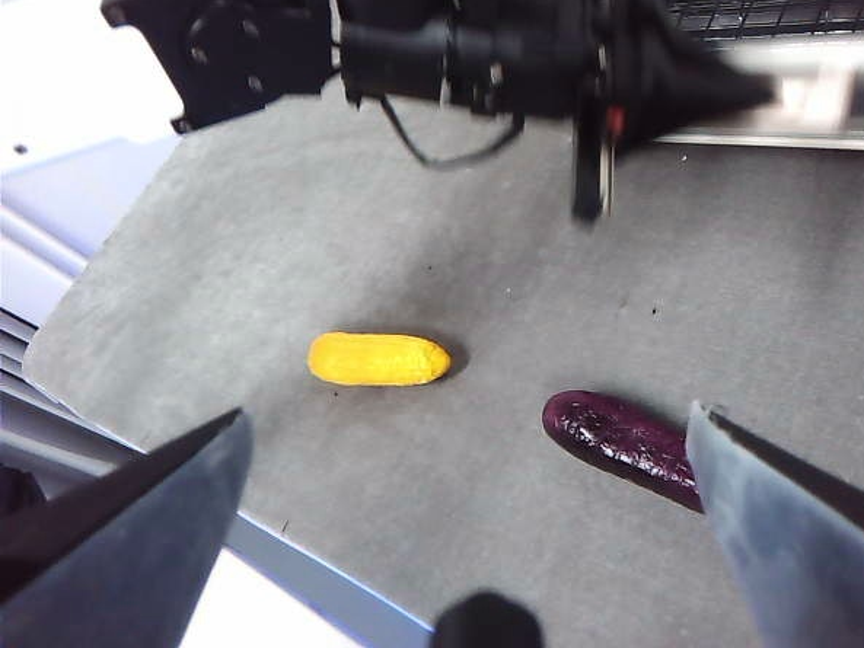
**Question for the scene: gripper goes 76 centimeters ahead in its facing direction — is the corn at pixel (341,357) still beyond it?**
no

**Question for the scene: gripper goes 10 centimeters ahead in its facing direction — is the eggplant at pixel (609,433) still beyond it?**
yes

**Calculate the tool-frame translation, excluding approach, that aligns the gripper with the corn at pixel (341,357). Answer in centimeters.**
You'd move 10.9 centimeters to the left and 16.6 centimeters down.

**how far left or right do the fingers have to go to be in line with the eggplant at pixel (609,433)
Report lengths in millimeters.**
From here, 82 millimeters to the right.

